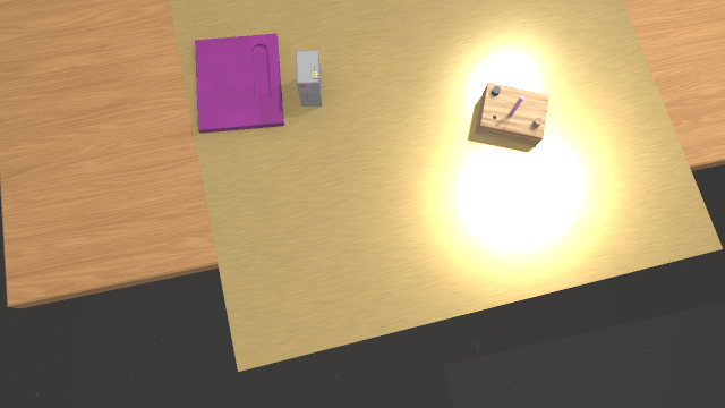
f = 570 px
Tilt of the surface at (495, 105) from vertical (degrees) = 90
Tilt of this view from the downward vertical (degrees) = 15
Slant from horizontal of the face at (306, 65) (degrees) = 0
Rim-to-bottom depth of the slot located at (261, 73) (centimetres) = 0.4
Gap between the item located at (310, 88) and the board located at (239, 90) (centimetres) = 2.1
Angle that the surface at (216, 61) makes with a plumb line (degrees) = 90
